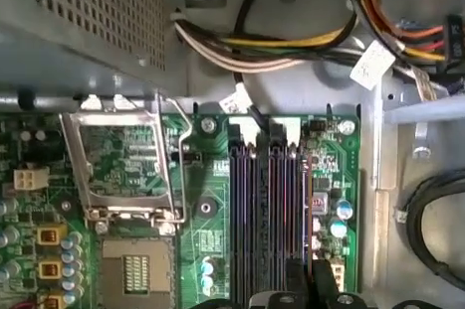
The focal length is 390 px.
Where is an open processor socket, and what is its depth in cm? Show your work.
Position in the image: (135, 274)
Edge pixels: (100, 275), (171, 275)
Apparent size = 171 - 100 = 71 px
True size ~ 3.8 cm
Distance = focal length * true size / apparent size = 390 * 3.8 / 71 = 20.9 cm
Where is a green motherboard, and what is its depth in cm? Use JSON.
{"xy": [21, 220], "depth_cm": 20.7}
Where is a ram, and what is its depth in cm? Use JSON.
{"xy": [309, 210], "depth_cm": 19.9}
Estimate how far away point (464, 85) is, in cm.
12.5
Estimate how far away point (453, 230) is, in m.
0.226
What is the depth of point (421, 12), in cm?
17.7
